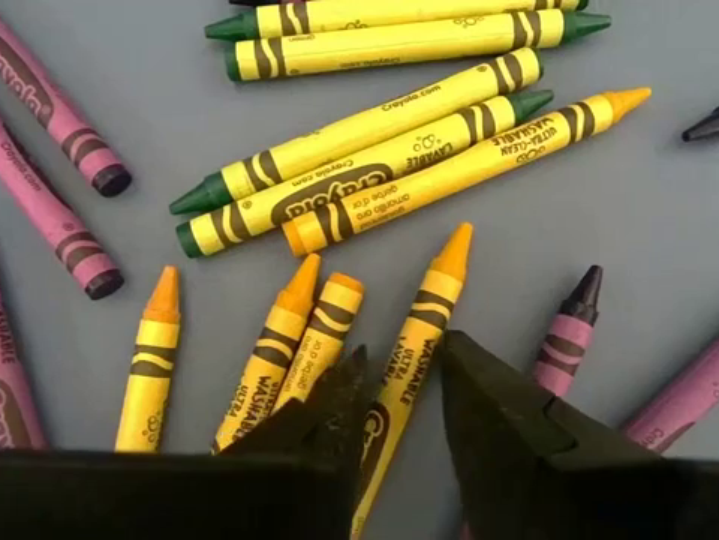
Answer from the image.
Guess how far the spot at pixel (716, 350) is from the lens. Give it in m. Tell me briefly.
0.106m.
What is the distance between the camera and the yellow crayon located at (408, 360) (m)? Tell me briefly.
The depth is 0.103m.
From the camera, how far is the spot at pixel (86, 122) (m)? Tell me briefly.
The camera is 0.109m from the spot at pixel (86, 122).
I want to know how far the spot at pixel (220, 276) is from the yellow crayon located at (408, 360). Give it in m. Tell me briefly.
They're about 0.046m apart.
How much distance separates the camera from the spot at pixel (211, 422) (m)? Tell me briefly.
Its depth is about 0.106m.
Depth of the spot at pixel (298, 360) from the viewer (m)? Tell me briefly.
Depth: 0.102m.
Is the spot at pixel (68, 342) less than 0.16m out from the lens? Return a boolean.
True
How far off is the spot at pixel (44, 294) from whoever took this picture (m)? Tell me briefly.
About 0.108m.
